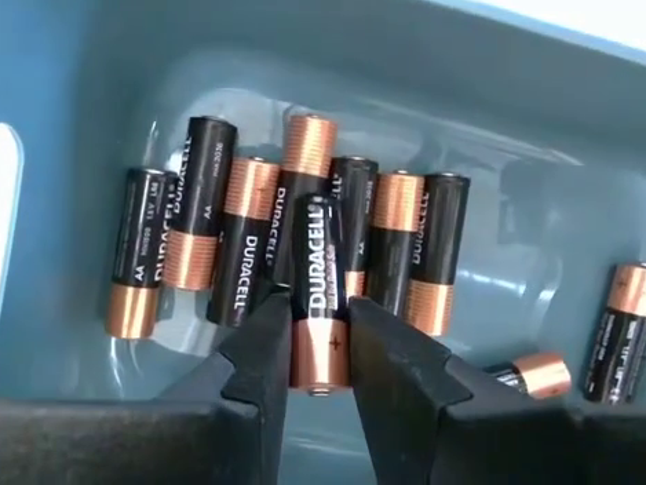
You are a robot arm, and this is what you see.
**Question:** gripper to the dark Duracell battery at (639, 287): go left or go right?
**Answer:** Right.

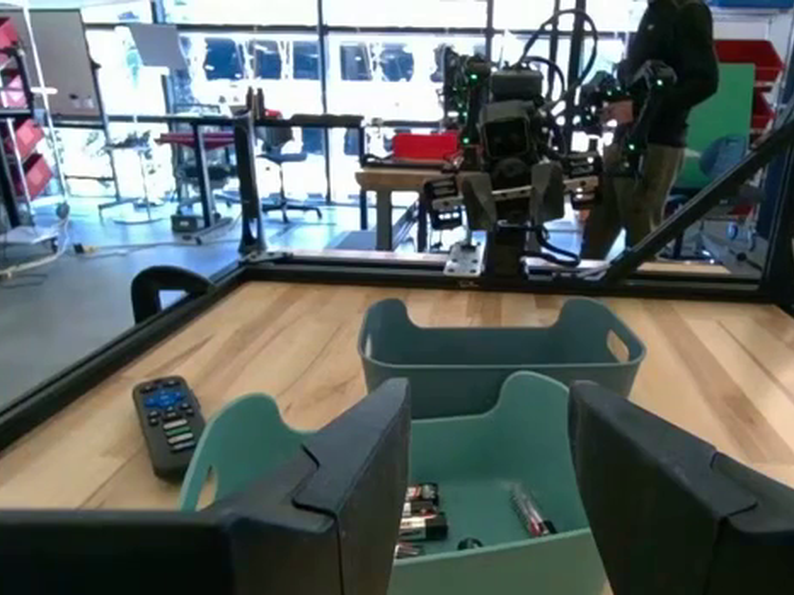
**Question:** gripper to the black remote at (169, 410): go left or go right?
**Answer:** Left.

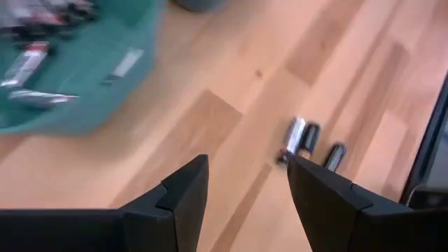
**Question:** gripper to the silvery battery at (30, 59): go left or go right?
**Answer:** Left.

